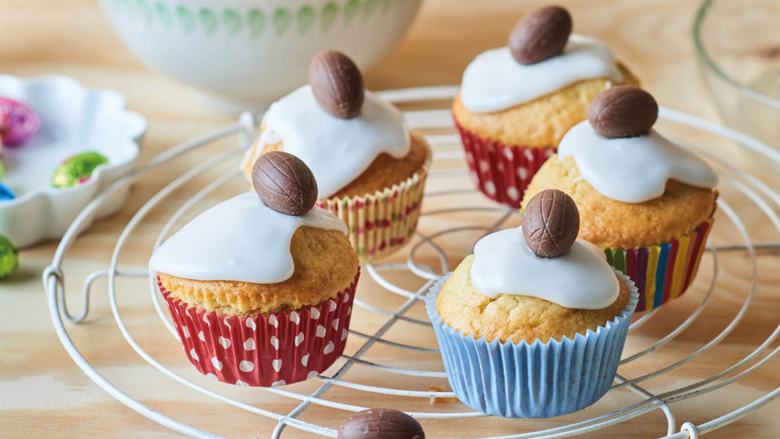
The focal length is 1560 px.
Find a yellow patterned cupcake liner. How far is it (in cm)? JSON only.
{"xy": [381, 216], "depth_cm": 61.4}
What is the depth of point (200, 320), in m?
0.536
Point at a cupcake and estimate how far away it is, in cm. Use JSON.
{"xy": [261, 281], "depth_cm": 52.4}
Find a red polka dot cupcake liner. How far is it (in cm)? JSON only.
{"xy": [264, 341], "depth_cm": 54.0}
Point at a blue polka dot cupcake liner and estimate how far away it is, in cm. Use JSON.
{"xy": [532, 365], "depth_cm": 51.9}
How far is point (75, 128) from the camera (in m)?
0.737
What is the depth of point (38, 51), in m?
0.839
